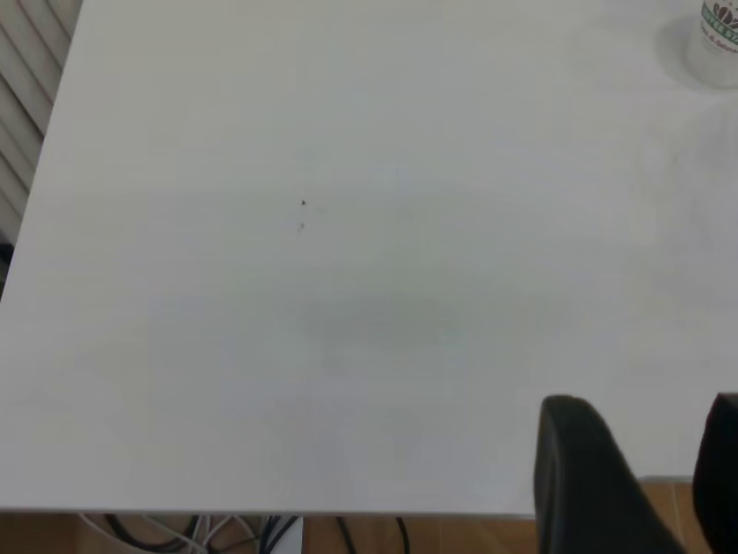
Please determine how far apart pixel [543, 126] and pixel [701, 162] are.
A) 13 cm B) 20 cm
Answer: A
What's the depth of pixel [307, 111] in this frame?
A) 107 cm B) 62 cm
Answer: B
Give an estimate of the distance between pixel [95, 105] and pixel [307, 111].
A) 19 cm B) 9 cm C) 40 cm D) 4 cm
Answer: A
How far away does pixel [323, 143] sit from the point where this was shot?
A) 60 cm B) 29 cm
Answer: A
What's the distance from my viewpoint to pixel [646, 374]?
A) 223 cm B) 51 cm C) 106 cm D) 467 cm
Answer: B
